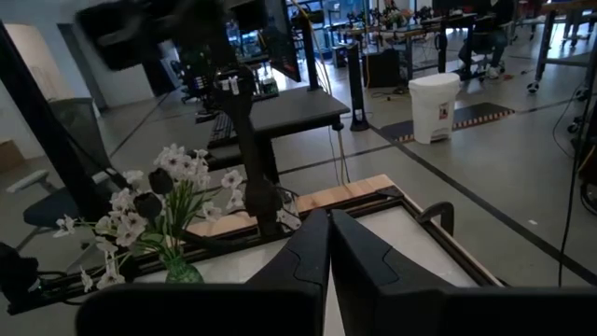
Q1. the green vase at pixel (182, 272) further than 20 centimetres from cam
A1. yes

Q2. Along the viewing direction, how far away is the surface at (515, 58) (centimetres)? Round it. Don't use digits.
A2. five hundred five centimetres

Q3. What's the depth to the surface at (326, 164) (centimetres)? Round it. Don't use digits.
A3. three hundred six centimetres

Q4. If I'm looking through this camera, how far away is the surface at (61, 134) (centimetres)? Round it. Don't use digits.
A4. fifty-eight centimetres

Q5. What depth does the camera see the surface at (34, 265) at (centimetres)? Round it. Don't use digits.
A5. seventy-three centimetres

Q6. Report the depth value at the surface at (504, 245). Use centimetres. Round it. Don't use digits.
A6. one hundred seventy-five centimetres

